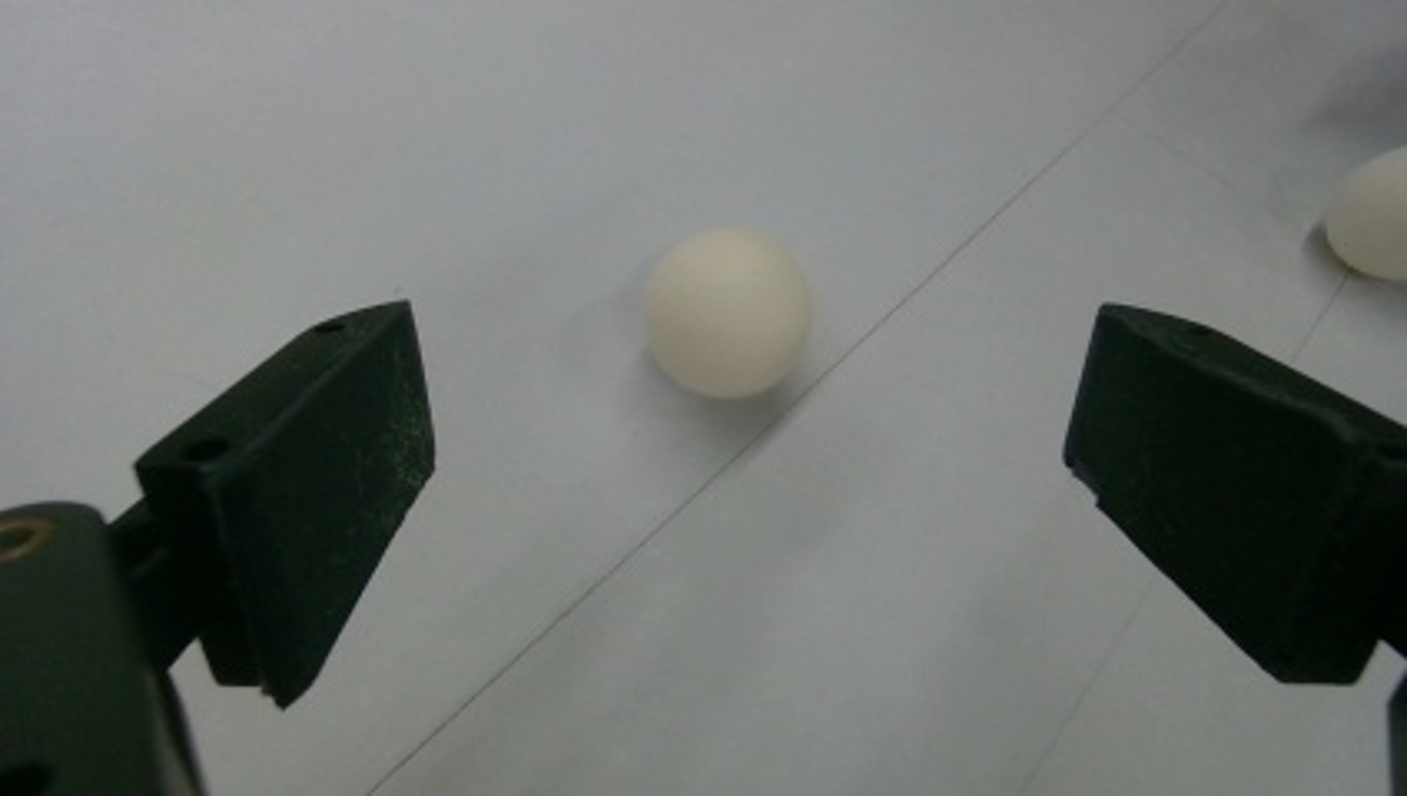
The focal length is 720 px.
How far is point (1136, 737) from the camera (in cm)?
15.4
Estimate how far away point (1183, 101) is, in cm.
26.5
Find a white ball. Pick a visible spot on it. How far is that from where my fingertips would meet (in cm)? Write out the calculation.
Where the fingertips would meet: pixel (734, 366), depth ≈ 10.8 cm
White ball: pixel (731, 290), depth ≈ 15.5 cm
Forward = object depth − fingertip depth = 15.5 − 10.8 = 4.7 cm
Right of the fingertips ≈ 0.1 cm
Down from the fingertips ≈ -1.9 cm
Distance = √(forward² + right² + down²) = √(4.7² + 0.1² + (-1.9)²) = 5.1 cm
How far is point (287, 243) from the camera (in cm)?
19.2
